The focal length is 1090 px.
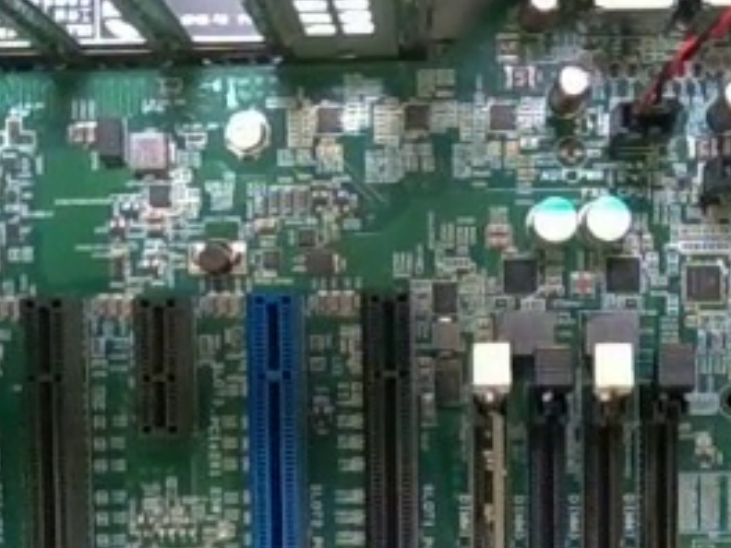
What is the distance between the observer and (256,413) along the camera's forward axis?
0.642 ft

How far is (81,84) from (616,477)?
0.401 feet

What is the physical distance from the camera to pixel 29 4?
18.1 cm

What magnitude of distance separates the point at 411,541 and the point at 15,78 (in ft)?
0.370

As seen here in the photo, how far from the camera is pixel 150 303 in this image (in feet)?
0.643

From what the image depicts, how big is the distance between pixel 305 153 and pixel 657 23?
67mm

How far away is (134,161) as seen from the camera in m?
0.207

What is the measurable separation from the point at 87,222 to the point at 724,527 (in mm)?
131

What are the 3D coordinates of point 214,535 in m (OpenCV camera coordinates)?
(-0.028, 0.049, 0.201)

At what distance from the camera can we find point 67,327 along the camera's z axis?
0.199 metres

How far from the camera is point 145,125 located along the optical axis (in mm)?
209

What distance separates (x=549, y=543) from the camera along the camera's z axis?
7.67 inches

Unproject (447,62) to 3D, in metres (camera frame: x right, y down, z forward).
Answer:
(0.015, -0.038, 0.206)

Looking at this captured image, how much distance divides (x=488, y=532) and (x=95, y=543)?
0.074 metres

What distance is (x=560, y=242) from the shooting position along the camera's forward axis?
194mm

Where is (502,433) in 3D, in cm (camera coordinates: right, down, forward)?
(2.5, 2.9, 19.5)

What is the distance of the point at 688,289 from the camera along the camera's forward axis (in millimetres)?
198

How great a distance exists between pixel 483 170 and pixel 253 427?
0.207 feet
